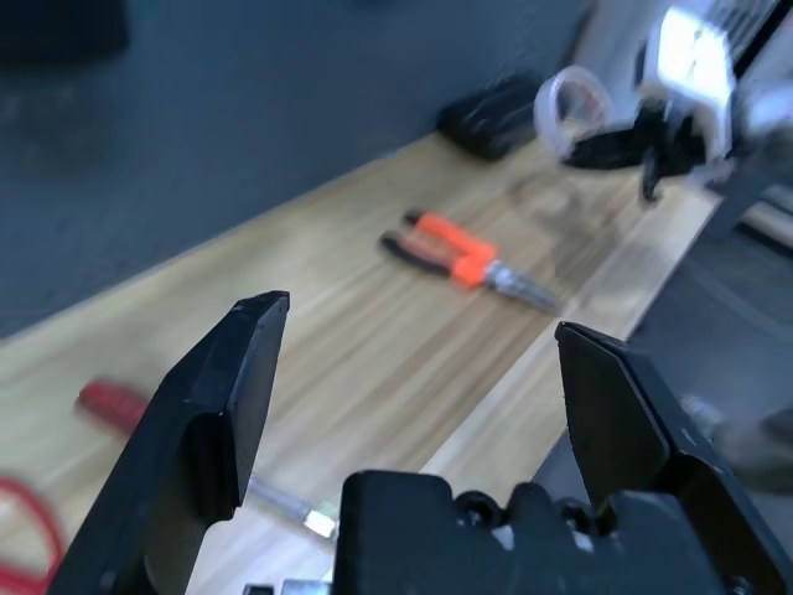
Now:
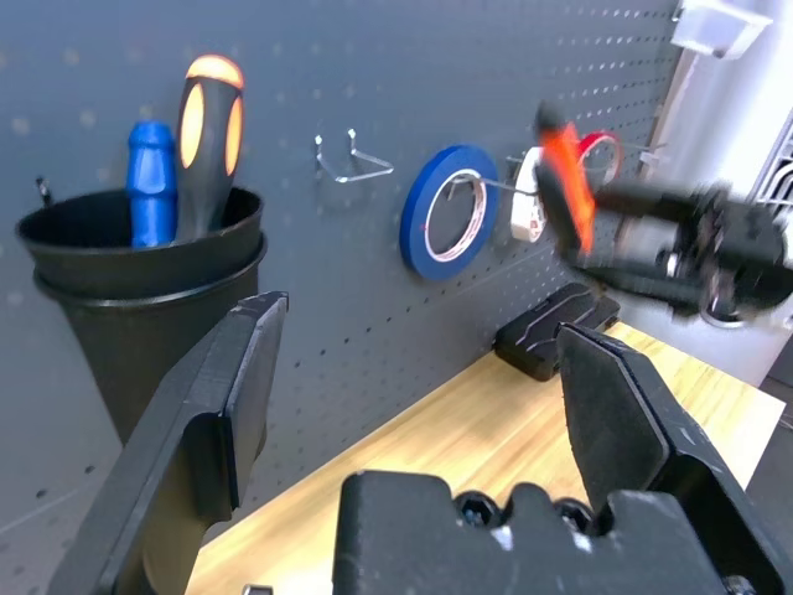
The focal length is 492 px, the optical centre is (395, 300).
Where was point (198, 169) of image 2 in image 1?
out of view
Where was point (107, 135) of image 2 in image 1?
out of view
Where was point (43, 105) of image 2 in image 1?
out of view
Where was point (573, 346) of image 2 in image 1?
on the gripper
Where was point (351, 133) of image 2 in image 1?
out of view
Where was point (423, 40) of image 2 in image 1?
out of view
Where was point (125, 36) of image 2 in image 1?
out of view
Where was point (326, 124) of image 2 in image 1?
out of view
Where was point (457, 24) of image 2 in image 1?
out of view
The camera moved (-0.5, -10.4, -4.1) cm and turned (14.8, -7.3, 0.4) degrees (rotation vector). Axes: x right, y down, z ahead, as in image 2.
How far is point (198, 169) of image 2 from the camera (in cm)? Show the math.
Match in image 1: out of view, so can't triangulate
Depth ≈ 21.1 cm
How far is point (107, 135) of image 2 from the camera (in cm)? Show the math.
Match in image 1: out of view, so can't triangulate
Depth ≈ 22.2 cm
